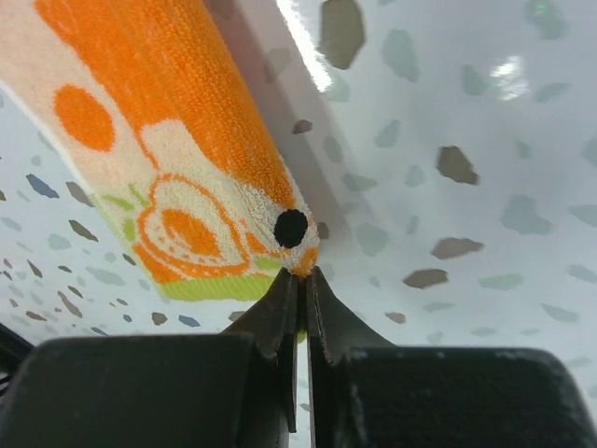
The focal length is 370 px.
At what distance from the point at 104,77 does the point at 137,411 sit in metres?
0.147

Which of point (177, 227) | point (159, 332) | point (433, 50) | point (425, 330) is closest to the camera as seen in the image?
point (433, 50)

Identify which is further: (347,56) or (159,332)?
(159,332)

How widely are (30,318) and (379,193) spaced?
33.7 centimetres

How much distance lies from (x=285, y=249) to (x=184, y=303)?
0.443 ft

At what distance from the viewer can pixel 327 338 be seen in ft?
0.250

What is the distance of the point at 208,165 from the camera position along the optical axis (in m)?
0.140

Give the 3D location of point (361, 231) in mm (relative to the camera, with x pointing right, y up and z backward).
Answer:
(25, -1, -165)

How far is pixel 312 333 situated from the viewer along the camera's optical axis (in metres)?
0.082

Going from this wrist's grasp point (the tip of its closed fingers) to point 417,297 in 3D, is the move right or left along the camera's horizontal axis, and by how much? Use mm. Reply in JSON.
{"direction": "right", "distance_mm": 57}

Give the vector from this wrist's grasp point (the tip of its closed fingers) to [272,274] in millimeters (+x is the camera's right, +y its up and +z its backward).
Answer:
(-14, -3, -19)

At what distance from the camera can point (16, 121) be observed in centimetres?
17.5

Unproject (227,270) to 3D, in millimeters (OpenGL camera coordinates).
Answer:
(-39, -20, -180)

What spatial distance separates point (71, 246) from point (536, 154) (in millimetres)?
256

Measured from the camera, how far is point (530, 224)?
0.142 metres

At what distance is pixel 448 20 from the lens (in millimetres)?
106

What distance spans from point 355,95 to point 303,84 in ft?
0.062

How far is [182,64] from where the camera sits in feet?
0.392

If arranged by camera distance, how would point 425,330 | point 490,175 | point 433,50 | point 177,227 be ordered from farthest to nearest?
point 425,330 → point 177,227 → point 490,175 → point 433,50

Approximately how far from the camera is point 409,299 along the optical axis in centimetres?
18.5

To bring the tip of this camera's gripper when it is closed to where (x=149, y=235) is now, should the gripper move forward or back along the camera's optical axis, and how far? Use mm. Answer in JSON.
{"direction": "forward", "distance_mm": 34}

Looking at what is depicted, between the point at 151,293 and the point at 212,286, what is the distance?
73 millimetres

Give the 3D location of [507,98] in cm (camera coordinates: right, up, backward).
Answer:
(6.4, 4.2, -11.6)

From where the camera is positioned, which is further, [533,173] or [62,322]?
[62,322]

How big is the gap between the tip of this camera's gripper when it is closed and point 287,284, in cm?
3.1

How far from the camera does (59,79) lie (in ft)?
0.486
